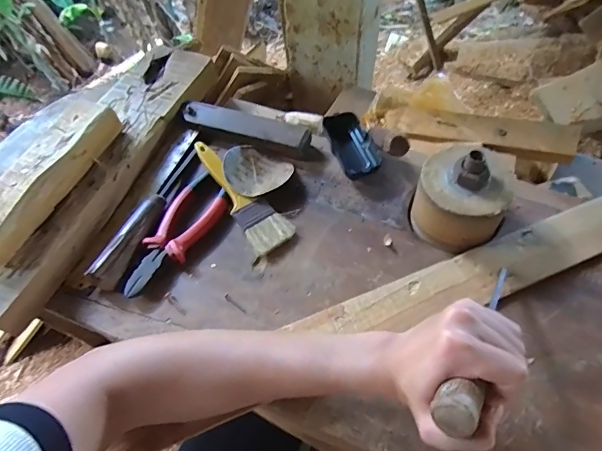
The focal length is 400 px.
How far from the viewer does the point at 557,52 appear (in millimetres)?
1711

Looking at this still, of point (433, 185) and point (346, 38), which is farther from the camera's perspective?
point (346, 38)

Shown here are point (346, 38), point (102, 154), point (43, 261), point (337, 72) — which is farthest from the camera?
point (337, 72)

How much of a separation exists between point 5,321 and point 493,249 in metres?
0.526

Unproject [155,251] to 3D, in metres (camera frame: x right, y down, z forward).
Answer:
(-0.165, 0.029, 0.474)

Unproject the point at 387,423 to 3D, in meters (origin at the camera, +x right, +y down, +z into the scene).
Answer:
(0.081, 0.185, 0.372)

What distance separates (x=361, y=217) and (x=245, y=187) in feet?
0.493

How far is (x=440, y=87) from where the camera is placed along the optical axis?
26.12 inches

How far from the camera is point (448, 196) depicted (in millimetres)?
418

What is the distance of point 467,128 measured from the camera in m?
0.629

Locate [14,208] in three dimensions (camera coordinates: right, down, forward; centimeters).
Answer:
(-30.1, -1.8, 44.9)

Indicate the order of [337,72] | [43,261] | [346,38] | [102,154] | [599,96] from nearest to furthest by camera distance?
[43,261] → [102,154] → [346,38] → [337,72] → [599,96]

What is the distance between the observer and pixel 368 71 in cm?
83.1

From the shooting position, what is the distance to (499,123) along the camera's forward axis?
0.613 metres

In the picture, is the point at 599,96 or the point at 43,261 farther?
the point at 599,96

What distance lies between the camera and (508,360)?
0.840 ft

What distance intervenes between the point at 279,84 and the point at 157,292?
56.0 cm

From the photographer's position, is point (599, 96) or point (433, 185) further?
point (599, 96)

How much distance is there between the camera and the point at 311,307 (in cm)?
44.0

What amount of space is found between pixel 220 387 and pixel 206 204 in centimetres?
24.2

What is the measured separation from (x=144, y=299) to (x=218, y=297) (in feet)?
0.261

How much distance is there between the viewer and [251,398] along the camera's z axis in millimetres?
342

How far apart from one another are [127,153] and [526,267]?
0.499m
